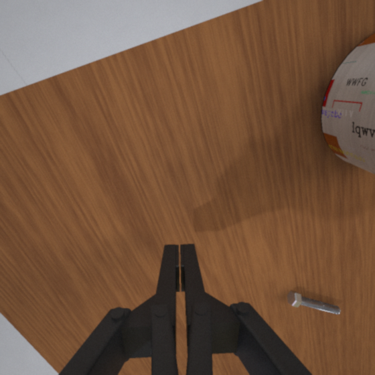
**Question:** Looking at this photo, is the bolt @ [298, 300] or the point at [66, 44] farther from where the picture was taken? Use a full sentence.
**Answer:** Between the bolt @ [298, 300] and the point at [66, 44], the greater distance from the camera belongs to the bolt @ [298, 300].

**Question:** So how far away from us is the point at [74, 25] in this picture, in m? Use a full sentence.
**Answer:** In this image, the depth of the point at [74, 25] is roughly 0.099 meters.

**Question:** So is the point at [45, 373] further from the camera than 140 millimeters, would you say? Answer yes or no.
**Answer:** Yes.

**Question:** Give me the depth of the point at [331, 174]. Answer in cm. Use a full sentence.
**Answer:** From where the picture was taken, the point at [331, 174] is about 13.2 centimeters away.

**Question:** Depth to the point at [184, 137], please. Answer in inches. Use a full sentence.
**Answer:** In camera coordinates, the point at [184, 137] has a depth of 4.8 inches.

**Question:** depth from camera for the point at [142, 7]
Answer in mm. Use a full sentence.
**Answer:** Measured from the camera, the point at [142, 7] is 98 millimeters away.

